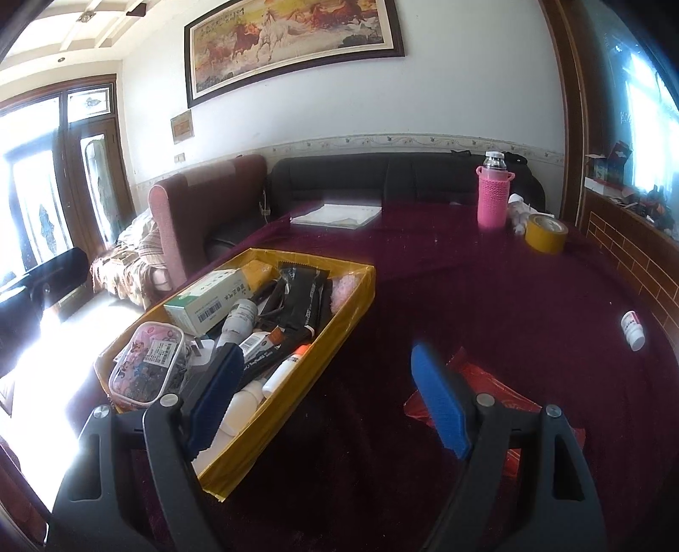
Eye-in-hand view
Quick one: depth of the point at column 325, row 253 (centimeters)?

49.3

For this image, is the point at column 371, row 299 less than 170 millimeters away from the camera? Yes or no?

No

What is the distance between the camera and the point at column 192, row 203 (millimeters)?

1266

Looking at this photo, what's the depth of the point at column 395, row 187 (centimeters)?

144.2

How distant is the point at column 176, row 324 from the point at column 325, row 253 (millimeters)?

296

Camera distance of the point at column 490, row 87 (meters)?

1.110

